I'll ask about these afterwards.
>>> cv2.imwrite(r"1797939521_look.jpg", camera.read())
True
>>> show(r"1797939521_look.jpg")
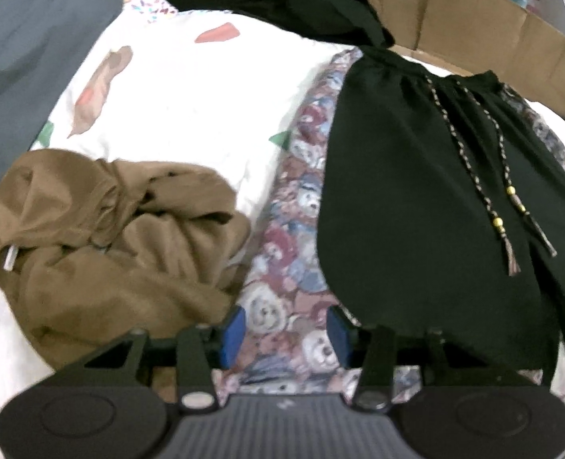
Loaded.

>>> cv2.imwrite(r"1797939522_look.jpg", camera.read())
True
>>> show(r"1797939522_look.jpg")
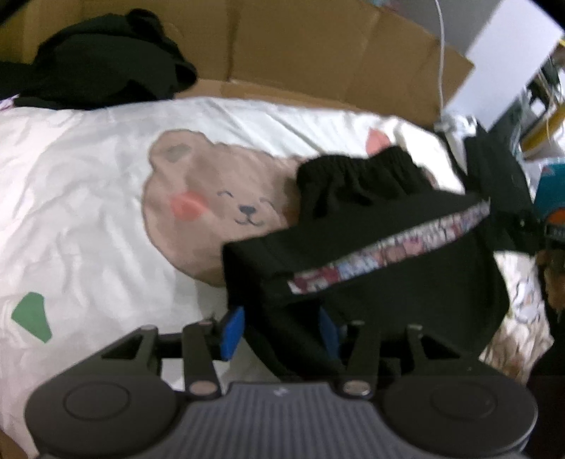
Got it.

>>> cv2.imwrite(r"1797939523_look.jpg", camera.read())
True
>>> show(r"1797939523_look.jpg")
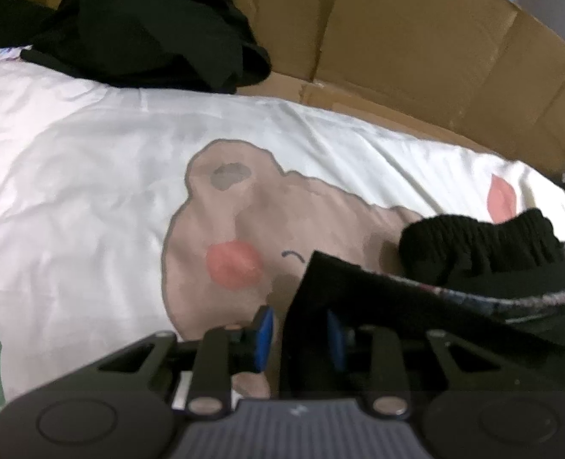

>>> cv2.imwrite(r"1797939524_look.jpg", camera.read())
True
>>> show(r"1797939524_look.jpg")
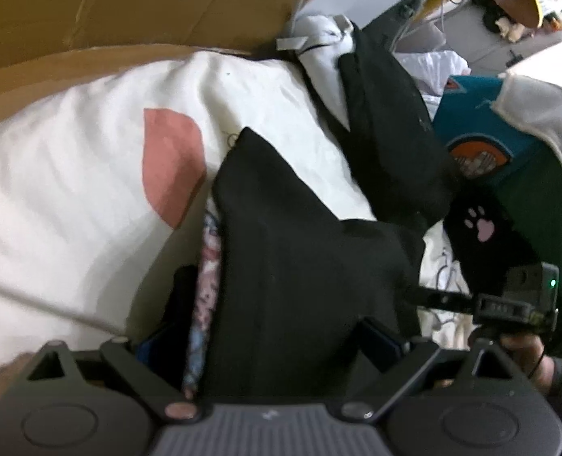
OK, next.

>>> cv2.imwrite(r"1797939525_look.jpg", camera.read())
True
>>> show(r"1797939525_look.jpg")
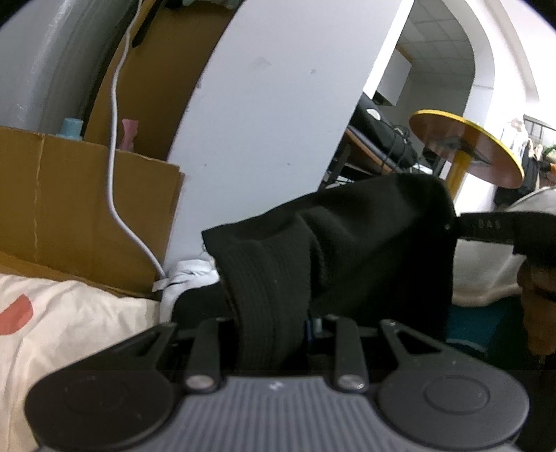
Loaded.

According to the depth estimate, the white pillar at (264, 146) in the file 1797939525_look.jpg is 34 centimeters from the camera.
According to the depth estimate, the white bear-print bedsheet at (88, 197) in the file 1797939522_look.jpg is 20 centimeters from the camera.
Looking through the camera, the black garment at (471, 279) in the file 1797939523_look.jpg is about 16 centimeters away.
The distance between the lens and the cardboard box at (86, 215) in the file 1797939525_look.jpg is 29 centimeters.
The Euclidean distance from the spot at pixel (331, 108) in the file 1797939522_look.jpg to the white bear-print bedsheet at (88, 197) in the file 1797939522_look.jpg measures 40 centimeters.
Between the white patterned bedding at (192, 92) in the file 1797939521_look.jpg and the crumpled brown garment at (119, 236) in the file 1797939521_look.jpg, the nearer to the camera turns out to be the crumpled brown garment.
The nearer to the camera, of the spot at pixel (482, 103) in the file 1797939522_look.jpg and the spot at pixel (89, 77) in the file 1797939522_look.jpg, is the spot at pixel (89, 77) in the file 1797939522_look.jpg.
